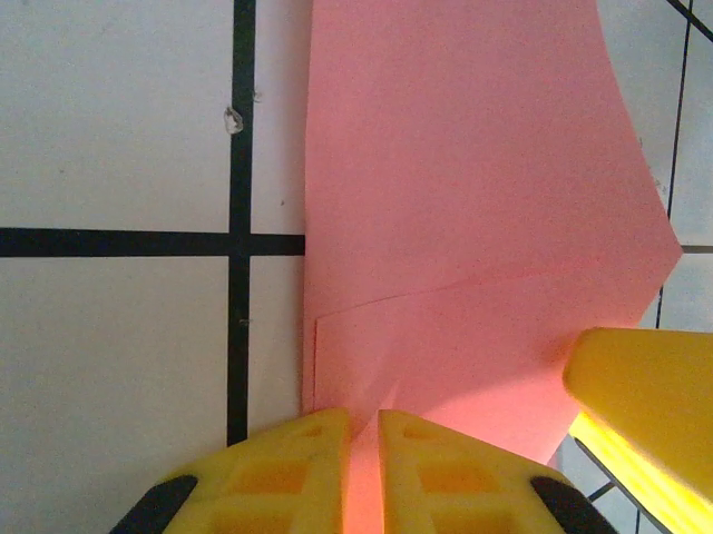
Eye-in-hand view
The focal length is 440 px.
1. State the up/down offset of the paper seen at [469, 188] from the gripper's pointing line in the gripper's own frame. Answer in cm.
4.1 centimetres up
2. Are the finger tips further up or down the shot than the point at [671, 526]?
up
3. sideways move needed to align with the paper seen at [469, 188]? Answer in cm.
2.7 centimetres to the right
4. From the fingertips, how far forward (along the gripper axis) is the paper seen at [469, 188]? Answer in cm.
4.0 centimetres
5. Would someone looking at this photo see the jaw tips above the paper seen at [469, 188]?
no
